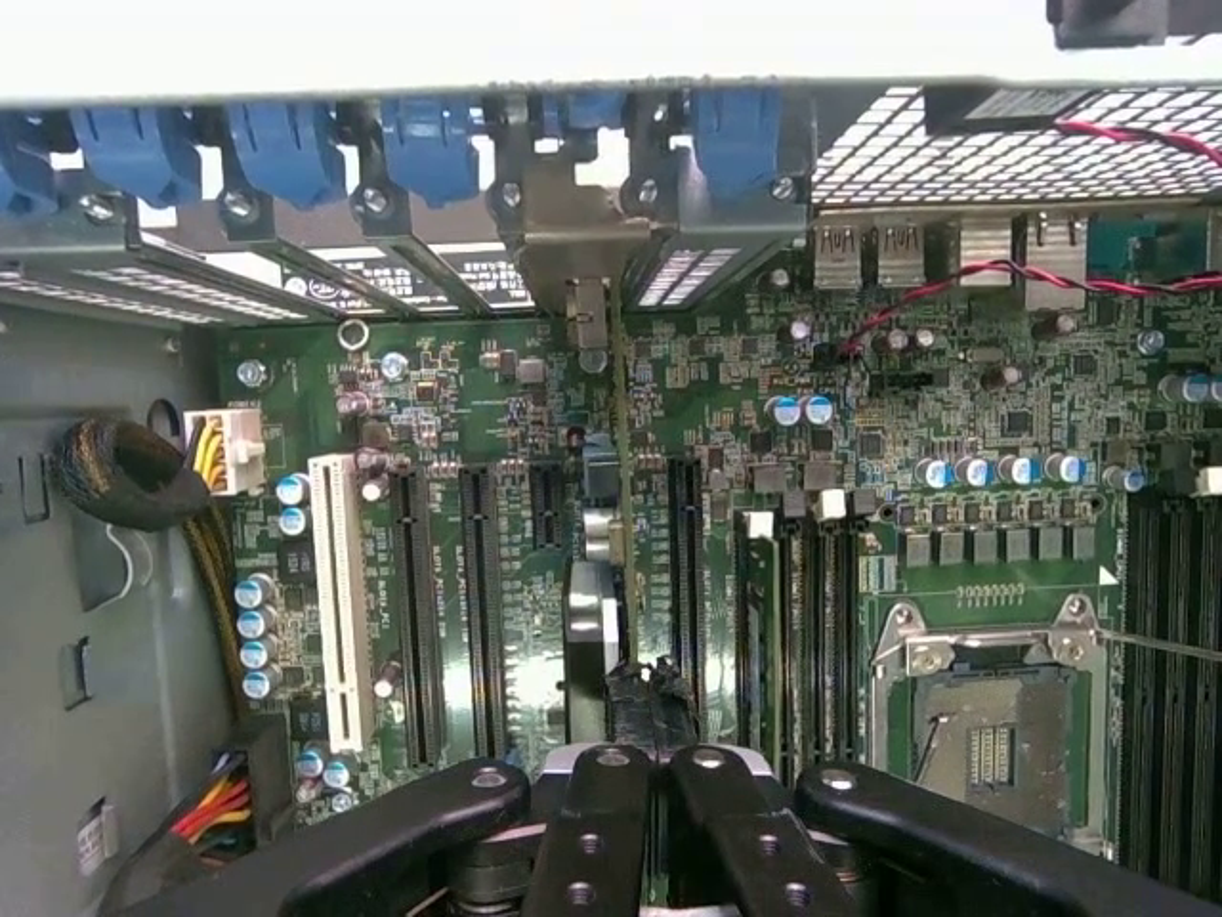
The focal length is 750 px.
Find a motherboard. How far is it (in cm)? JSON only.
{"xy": [867, 543], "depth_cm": 23.0}
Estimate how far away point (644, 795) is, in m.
0.097
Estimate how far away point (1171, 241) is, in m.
0.215
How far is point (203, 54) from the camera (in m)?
0.070
